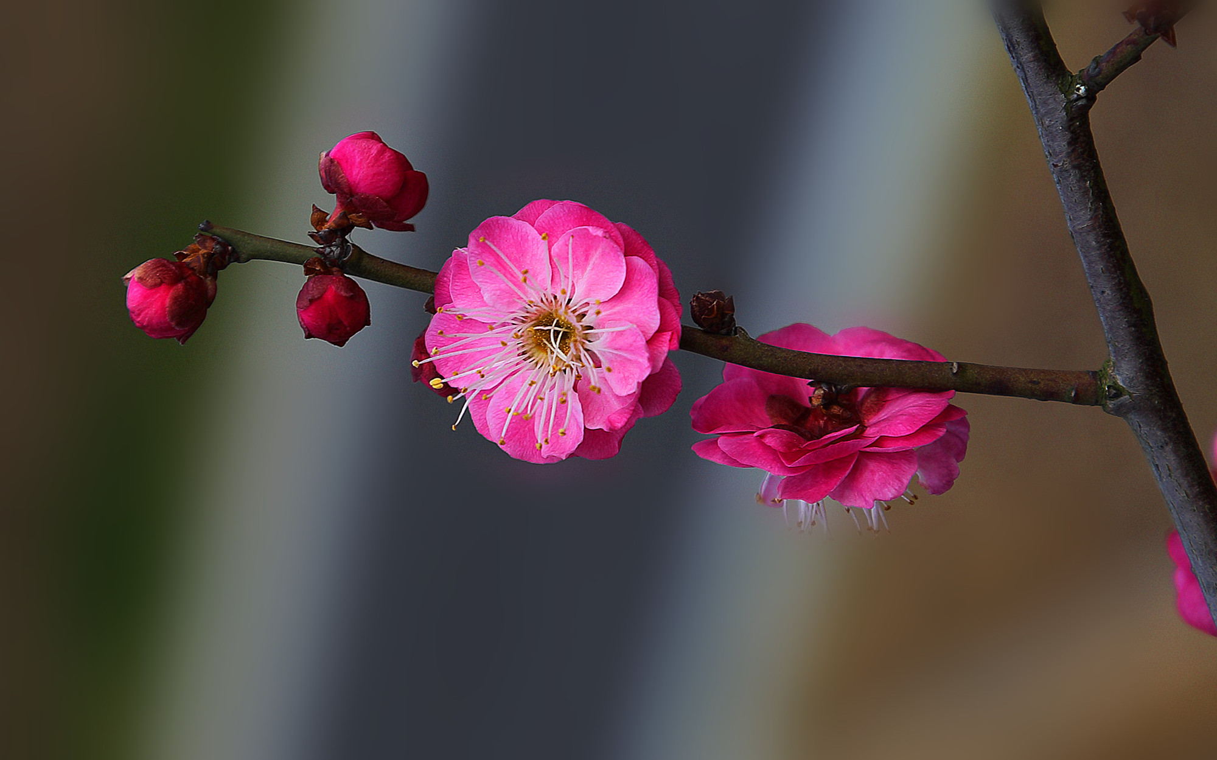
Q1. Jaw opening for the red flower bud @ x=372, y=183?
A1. Edge to edge, the red flower bud @ x=372, y=183 spans 0.3 in.

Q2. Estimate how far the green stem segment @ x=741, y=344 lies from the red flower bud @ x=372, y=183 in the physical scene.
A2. Measured point to point, the red flower bud @ x=372, y=183 and the green stem segment @ x=741, y=344 are 1.5 in apart.

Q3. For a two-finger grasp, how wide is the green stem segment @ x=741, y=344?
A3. The physical width of the green stem segment @ x=741, y=344 comes out to 0.1 in.

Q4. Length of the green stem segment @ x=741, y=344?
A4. At full length, the green stem segment @ x=741, y=344 measures close to 3.5 in.

